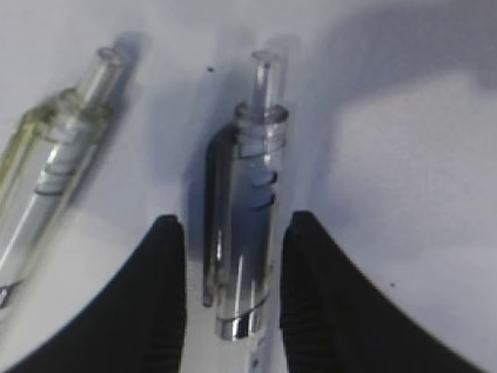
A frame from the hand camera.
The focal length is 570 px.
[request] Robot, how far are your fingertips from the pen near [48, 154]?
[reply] 4.0 cm.
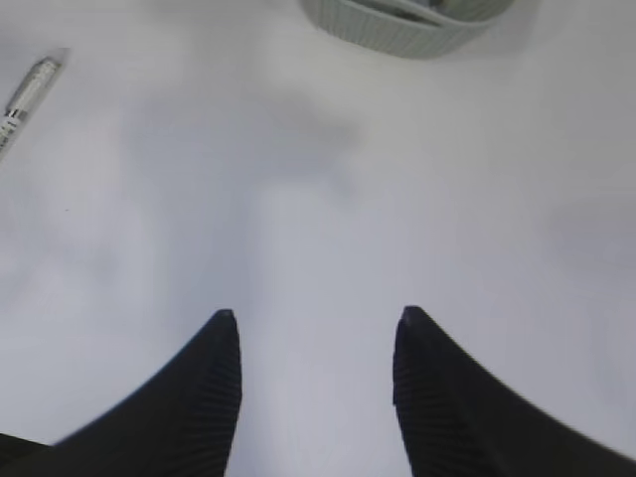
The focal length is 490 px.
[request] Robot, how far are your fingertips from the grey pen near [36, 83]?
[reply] 33.3 cm.
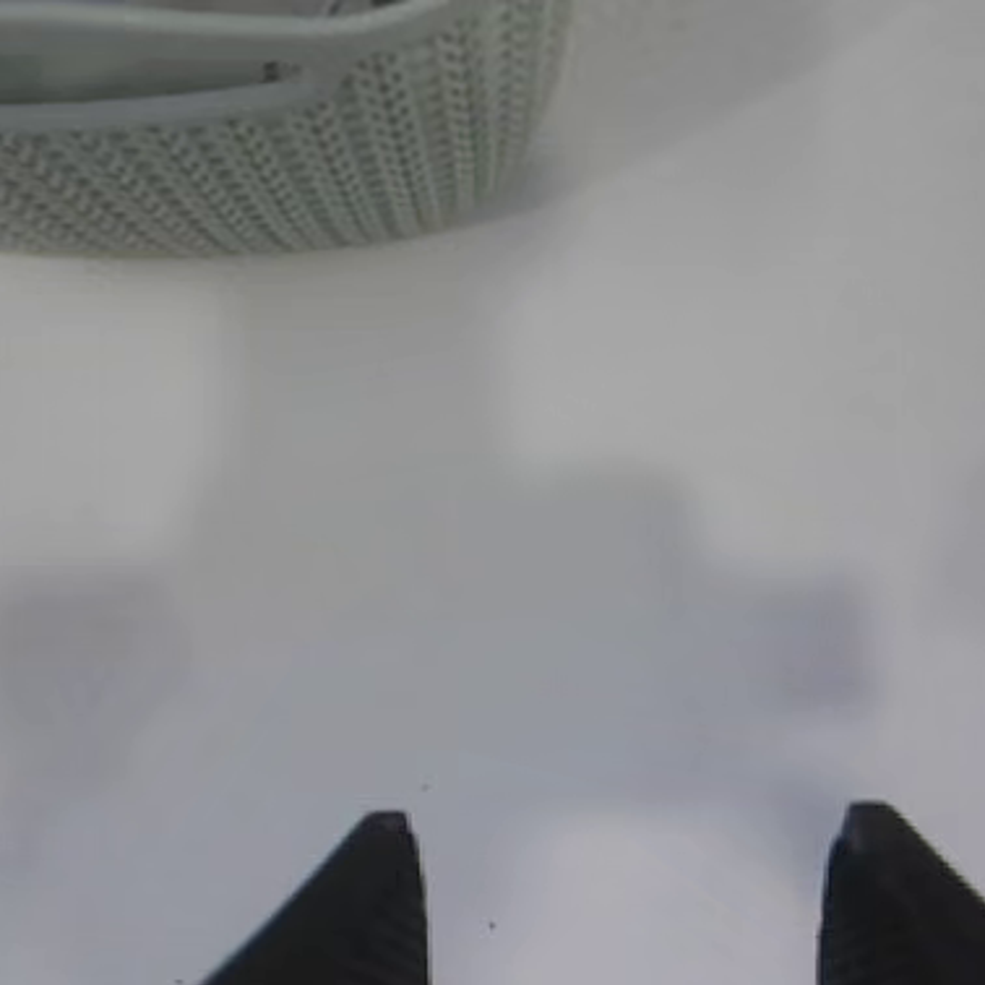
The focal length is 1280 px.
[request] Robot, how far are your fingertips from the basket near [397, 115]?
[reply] 12.1 cm.
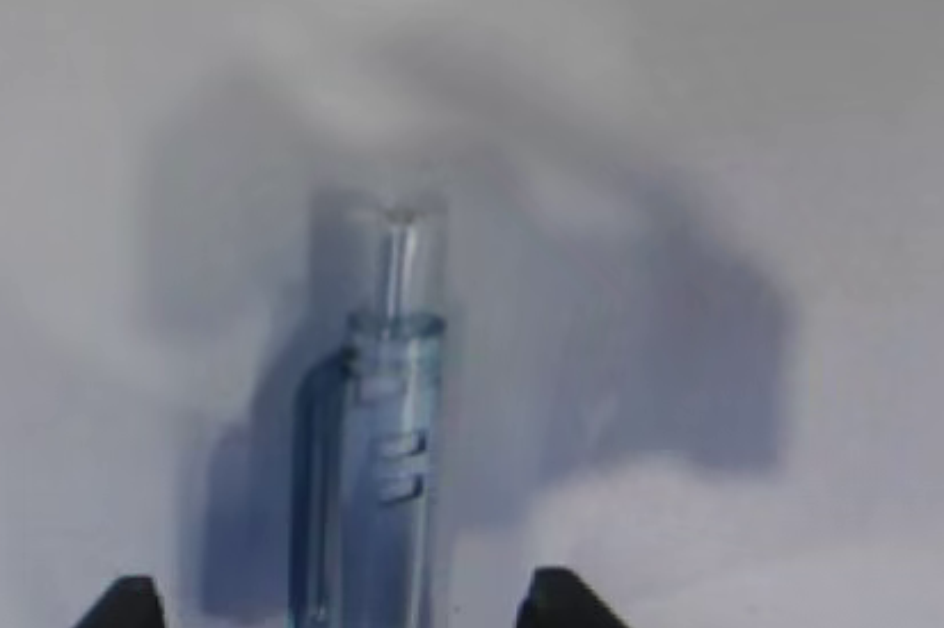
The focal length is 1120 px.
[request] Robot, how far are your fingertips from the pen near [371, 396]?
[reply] 2.3 cm.
